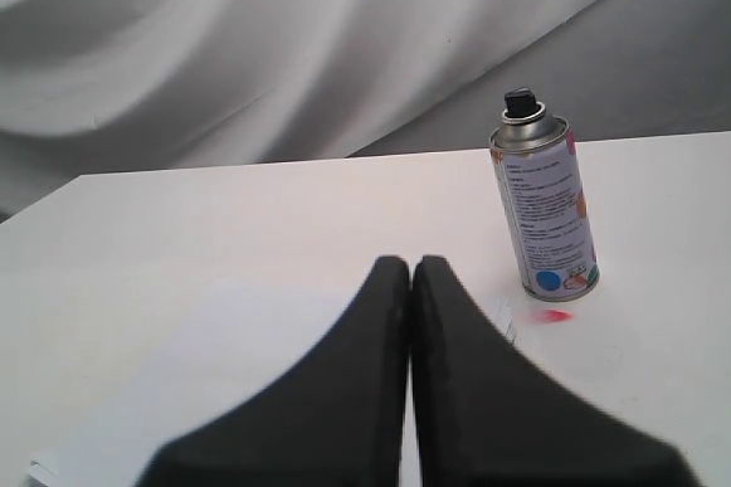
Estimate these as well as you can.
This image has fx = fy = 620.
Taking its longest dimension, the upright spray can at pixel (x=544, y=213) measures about 6.6 inches.
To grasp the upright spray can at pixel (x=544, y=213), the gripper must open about 2.2 inches.
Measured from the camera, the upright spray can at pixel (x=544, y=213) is 17.6 inches away.
